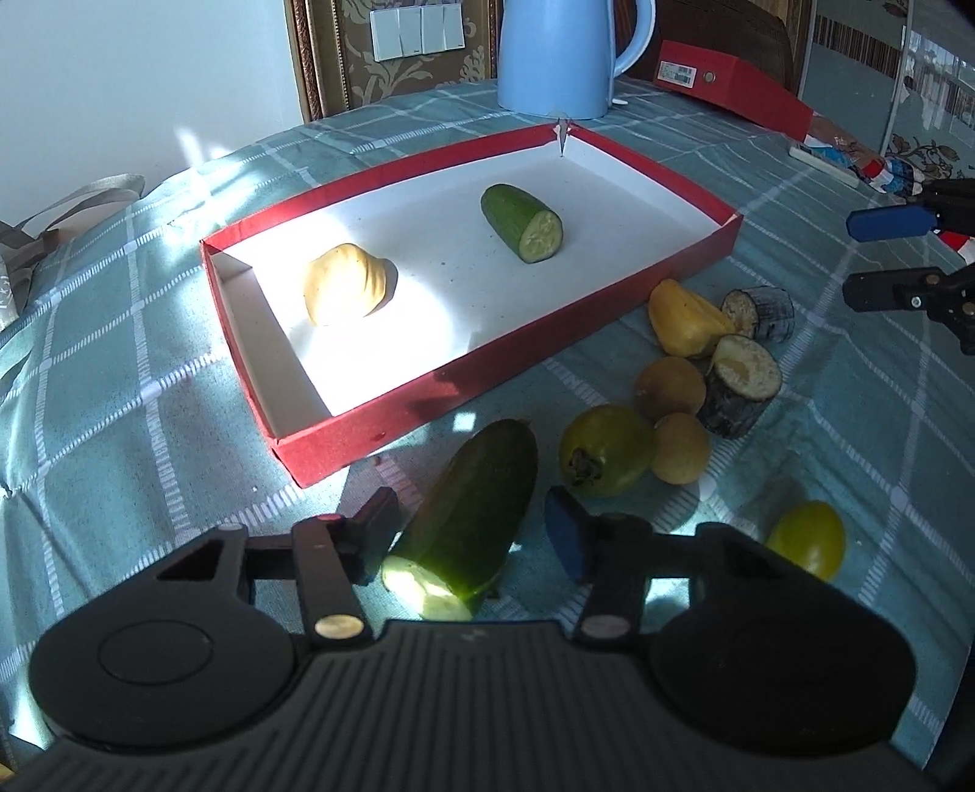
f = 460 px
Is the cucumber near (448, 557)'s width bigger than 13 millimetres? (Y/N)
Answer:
Y.
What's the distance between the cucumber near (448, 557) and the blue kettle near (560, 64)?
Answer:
Around 546 millimetres.
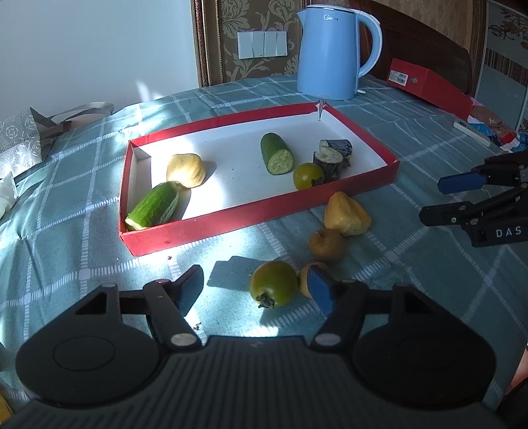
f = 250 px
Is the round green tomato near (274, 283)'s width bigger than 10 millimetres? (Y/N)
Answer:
Y.
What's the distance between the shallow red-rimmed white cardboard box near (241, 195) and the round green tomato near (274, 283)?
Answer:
Around 124 millimetres.
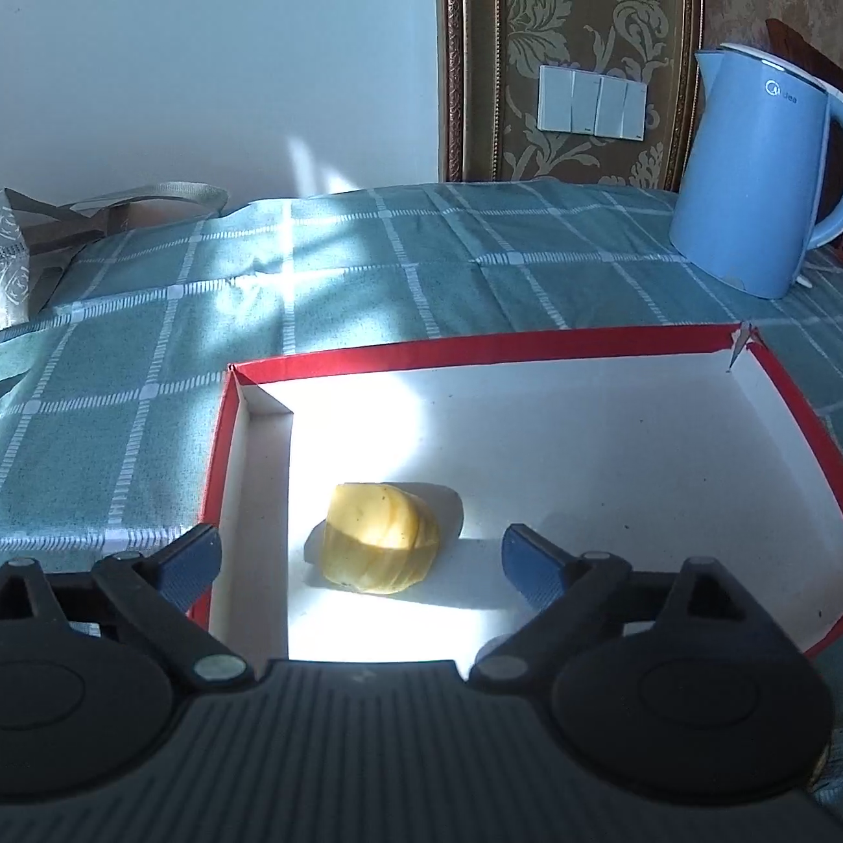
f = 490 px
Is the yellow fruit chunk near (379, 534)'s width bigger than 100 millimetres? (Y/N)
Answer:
N.
